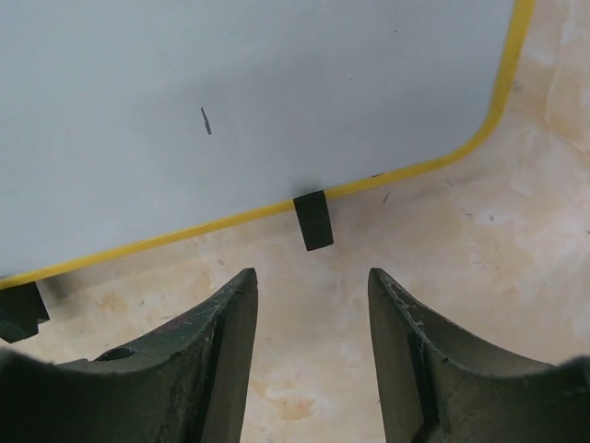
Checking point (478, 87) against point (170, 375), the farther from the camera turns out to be point (478, 87).
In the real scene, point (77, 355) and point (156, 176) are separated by 13.1 cm, point to point.
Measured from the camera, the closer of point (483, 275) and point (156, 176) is point (156, 176).
